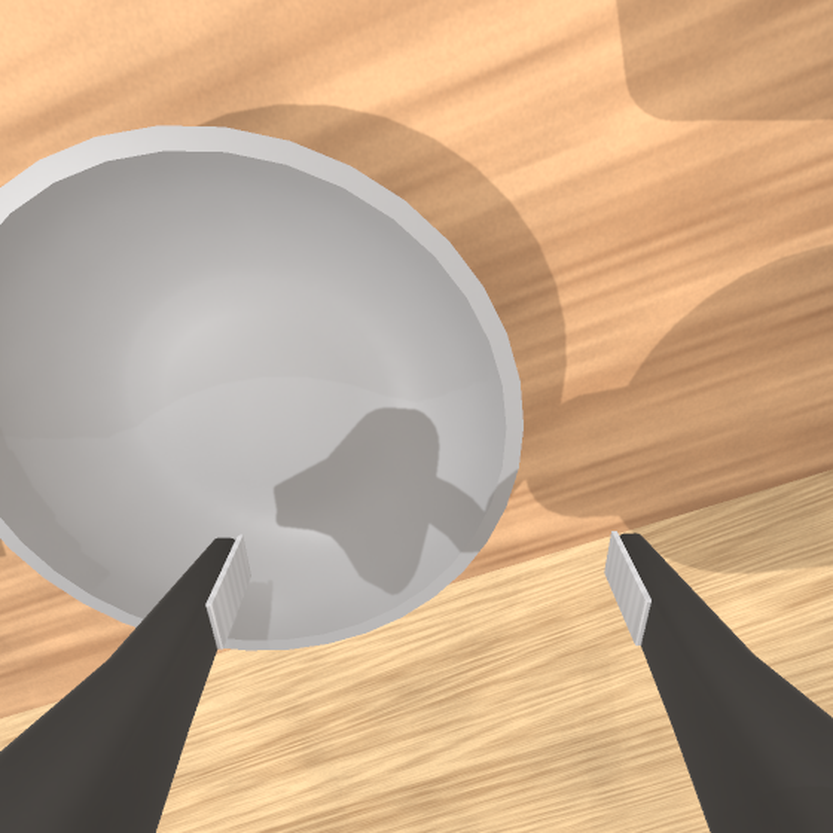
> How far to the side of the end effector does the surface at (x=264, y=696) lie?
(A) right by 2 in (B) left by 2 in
B
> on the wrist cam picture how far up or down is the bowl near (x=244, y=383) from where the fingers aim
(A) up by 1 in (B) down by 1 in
A
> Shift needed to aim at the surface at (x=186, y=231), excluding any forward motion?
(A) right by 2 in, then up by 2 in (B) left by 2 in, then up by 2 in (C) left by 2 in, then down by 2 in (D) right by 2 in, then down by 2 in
B
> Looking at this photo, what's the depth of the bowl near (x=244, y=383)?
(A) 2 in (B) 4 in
B
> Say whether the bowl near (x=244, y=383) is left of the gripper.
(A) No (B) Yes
B
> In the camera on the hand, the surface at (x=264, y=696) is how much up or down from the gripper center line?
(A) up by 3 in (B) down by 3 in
B
